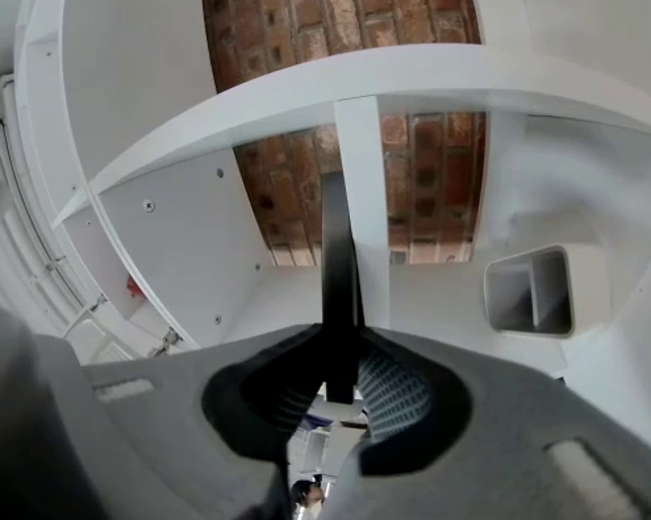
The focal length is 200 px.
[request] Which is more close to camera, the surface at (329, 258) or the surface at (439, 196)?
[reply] The surface at (329, 258)
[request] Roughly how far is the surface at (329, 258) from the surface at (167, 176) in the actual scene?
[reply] 24.0cm
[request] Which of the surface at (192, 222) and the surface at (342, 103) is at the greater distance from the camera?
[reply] The surface at (192, 222)
